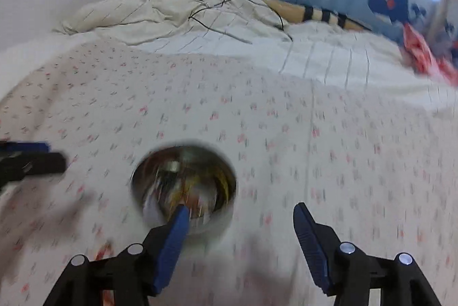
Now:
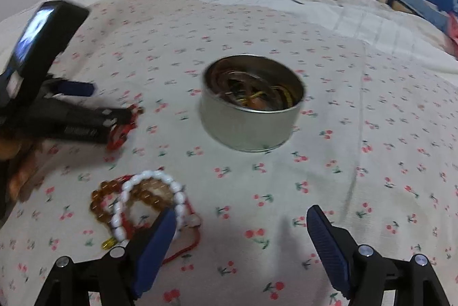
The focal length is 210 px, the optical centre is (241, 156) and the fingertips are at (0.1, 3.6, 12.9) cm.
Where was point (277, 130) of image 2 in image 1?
[214, 232]
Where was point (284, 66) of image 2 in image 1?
[216, 153]
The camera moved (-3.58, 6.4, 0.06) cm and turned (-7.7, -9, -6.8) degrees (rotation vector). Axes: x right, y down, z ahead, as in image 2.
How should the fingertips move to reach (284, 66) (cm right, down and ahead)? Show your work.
Same point in image 1: (216, 153)
Lens distortion: too large to triangulate
Estimated depth: about 20.6 cm
Right of the camera: about 4.6 cm
Down from the camera: about -9.6 cm
Offset = (right, down, depth) - fingertips = (4.6, -9.6, 20.6) - (0.1, 3.6, 12.9) = (4.5, -13.2, 7.7) cm
Would the fingertips close on that exact spot? no
